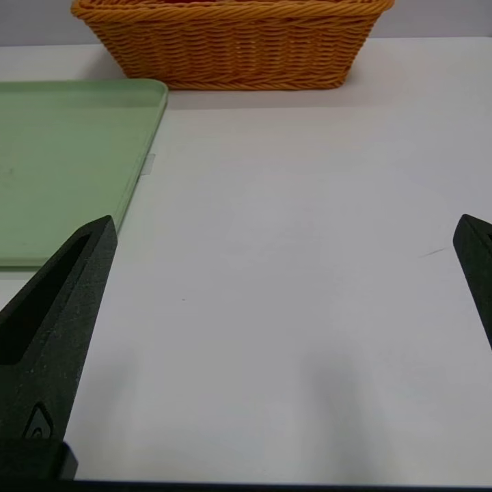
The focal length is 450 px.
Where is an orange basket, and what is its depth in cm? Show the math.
Position in the image: (231, 45)
Opposite edges: (104, 45), (361, 45)
Size in the image = 361 - 104 = 257 px
Physical size ≈ 24.1 cm
Distance = focal length * physical size / size in the image = 450 * 24.1 / 257 = 42.2 cm
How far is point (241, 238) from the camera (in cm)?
28.4
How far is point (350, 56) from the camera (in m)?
0.422
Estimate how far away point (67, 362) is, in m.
0.087
